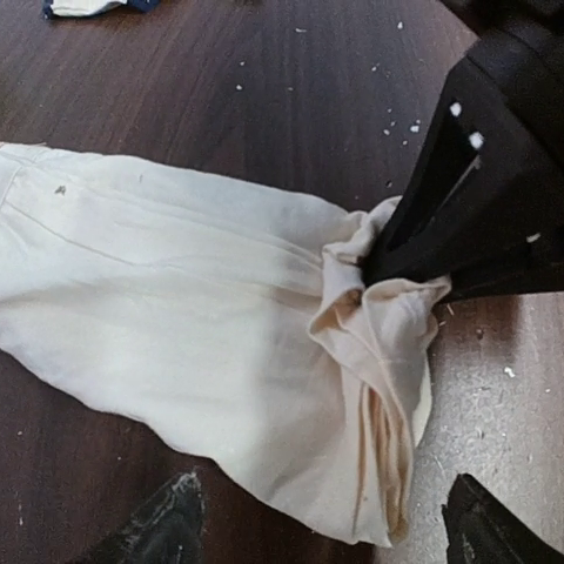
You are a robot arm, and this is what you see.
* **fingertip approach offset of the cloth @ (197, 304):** 4.7cm.
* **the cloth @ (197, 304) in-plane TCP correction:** Left by 4.0cm / up by 3.3cm.
